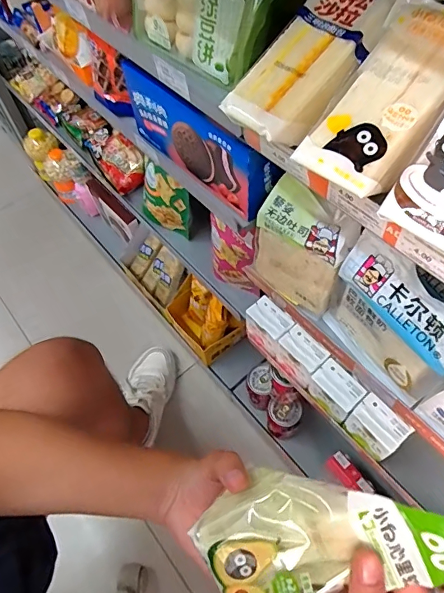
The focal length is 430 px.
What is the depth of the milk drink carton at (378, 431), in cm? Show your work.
Edges: (355, 407), (398, 448)
Real span ≈ 7.9 cm
Apparent span = √((398 - 355)² + (448 - 407)²) = 59 px
Distance from the camera = focal length · real span / apparent span = 430 · 7.9 / 59 = 57.6 cm
